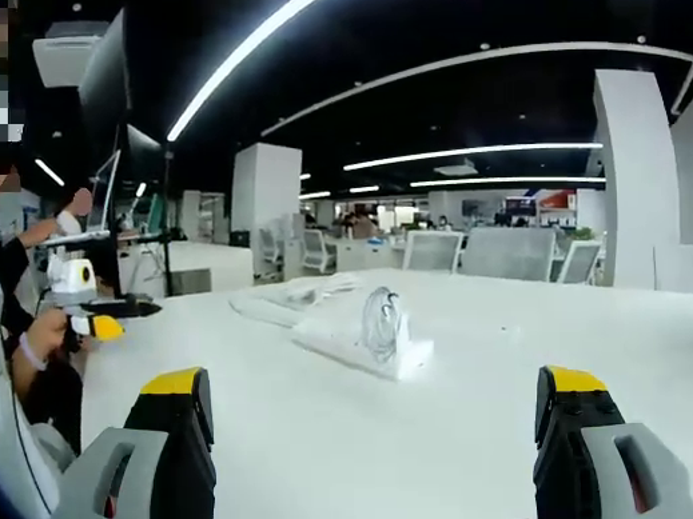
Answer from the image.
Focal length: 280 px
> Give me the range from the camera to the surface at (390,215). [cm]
478 cm
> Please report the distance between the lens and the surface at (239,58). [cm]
205 cm
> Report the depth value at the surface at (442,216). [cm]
444 cm
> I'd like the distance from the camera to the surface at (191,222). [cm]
509 cm
